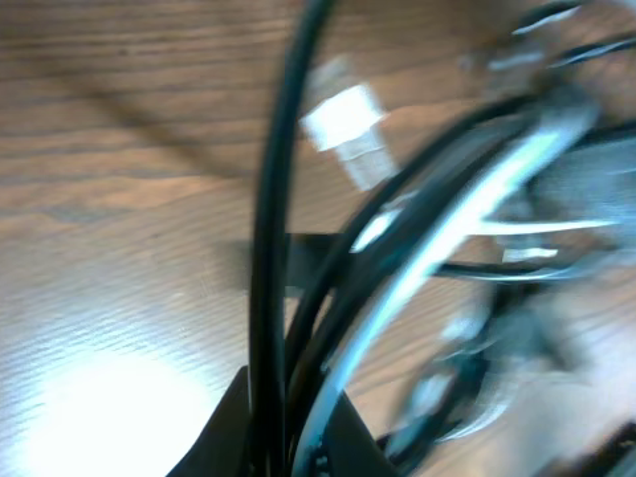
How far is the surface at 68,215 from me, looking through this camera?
about 8.3 in
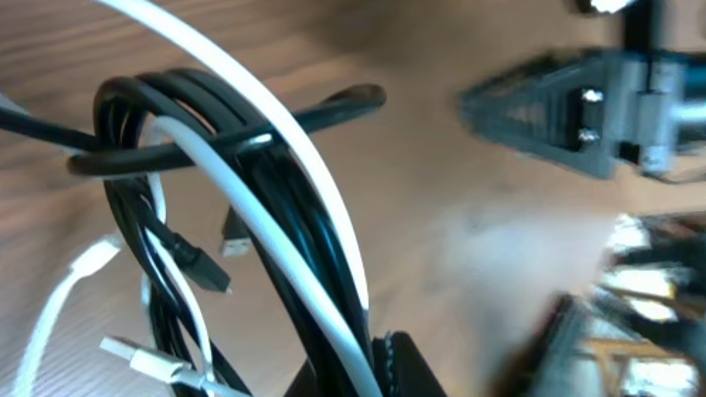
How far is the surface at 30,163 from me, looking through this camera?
about 9.6 in
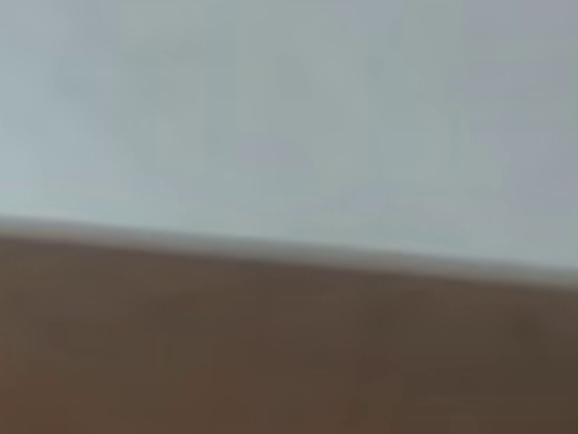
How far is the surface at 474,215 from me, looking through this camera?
about 24.5 in
